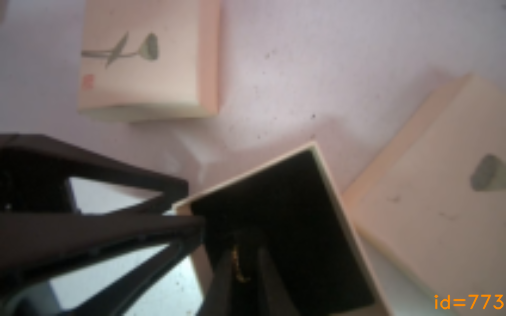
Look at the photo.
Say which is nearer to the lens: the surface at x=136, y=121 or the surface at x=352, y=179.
The surface at x=352, y=179.
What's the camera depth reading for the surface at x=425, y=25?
4.5 in.
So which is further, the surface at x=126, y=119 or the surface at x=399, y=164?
The surface at x=126, y=119.
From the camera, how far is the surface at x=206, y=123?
5.4 in.
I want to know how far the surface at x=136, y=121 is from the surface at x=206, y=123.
2.5 in.
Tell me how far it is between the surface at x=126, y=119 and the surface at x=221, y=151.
3.2 in.
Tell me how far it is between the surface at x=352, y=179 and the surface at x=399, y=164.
1.1 in.
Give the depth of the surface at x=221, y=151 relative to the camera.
5.3 in.
